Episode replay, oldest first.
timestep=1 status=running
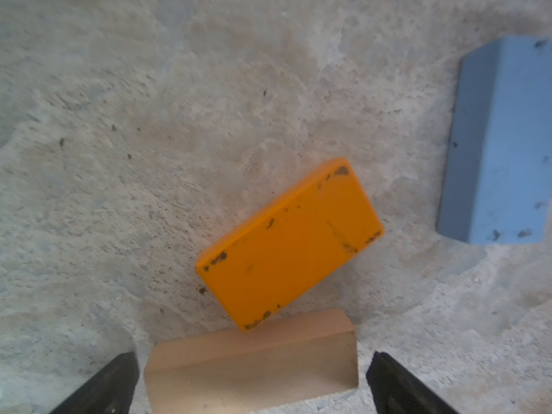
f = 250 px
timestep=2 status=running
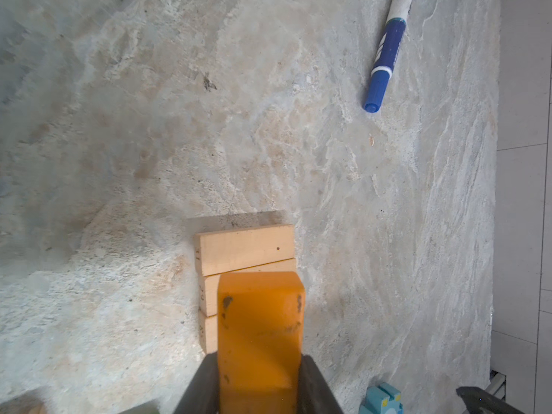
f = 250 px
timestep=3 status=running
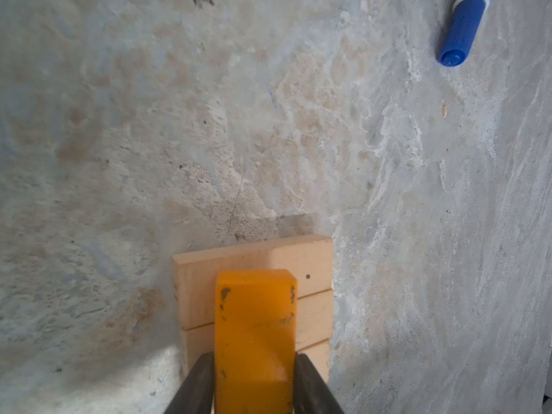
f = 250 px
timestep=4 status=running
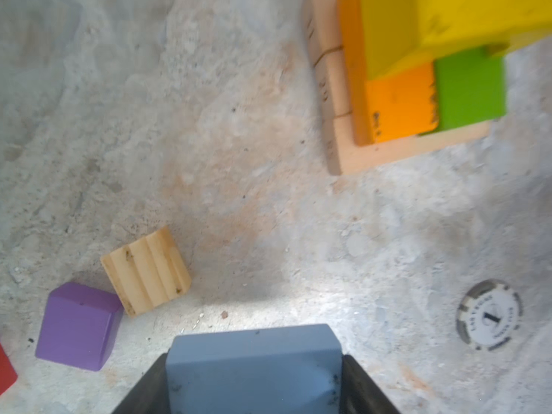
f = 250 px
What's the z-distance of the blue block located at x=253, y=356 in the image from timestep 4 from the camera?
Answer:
8.2 centimeters
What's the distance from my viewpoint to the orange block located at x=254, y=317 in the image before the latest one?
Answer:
8.3 centimeters
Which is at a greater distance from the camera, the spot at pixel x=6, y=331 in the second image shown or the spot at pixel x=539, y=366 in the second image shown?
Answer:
the spot at pixel x=539, y=366 in the second image shown
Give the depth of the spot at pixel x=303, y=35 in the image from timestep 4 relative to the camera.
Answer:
12.5 centimeters
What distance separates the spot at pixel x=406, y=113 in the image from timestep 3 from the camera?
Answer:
17.2 centimeters
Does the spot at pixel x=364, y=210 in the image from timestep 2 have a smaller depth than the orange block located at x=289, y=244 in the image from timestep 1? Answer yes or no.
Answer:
no
